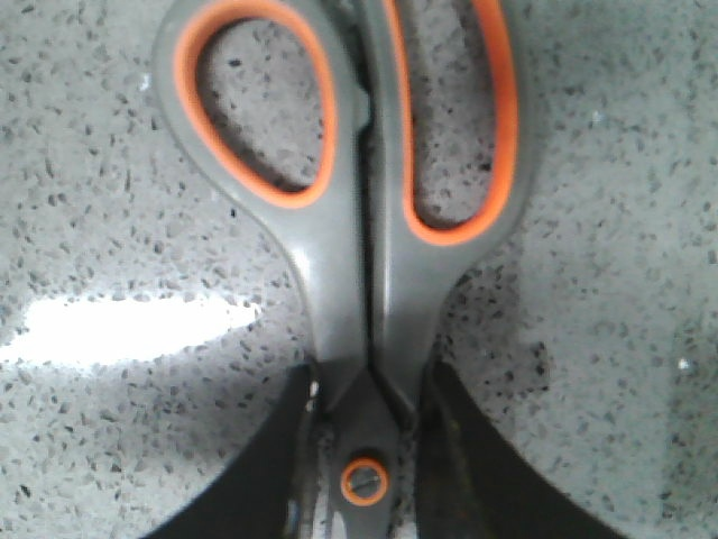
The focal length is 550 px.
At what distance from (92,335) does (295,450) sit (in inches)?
2.47

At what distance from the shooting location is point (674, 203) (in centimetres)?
13.3

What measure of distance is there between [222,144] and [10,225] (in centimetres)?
5.2

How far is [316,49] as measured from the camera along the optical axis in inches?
4.52

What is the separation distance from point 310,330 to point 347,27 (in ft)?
0.22

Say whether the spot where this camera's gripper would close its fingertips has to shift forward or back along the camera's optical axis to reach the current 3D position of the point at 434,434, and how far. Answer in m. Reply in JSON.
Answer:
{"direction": "back", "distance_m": 0.024}

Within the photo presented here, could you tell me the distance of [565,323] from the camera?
13.4cm

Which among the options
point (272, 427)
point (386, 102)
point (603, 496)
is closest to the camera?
point (272, 427)

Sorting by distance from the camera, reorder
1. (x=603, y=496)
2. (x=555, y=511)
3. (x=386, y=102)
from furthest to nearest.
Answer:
(x=603, y=496), (x=386, y=102), (x=555, y=511)

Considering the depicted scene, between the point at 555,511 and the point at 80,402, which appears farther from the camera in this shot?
the point at 80,402

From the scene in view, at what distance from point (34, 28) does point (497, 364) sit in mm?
130

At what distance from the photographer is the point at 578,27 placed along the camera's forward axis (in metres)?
0.13

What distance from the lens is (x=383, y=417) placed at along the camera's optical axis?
118 mm

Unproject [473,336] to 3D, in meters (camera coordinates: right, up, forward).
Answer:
(0.027, -0.019, 0.132)

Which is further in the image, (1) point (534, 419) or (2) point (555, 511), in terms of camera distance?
(1) point (534, 419)

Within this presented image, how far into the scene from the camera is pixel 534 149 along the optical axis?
12.2cm

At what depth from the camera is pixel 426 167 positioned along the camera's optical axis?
127mm

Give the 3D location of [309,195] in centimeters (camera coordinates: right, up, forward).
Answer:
(-1.2, 1.3, 11.6)

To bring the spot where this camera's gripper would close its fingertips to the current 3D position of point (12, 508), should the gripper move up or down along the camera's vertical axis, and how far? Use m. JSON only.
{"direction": "down", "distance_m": 0.026}

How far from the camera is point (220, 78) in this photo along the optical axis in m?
0.12

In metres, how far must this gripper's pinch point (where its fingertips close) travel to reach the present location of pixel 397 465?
0.01

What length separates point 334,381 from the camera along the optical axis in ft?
0.38

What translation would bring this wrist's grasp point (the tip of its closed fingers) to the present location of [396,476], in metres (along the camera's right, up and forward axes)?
(0.007, -0.016, 0.003)

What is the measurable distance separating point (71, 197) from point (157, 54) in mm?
37

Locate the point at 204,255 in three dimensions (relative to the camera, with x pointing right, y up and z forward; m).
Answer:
(-0.037, 0.001, 0.127)

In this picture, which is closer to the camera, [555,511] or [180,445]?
[555,511]

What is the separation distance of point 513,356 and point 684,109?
0.234 feet
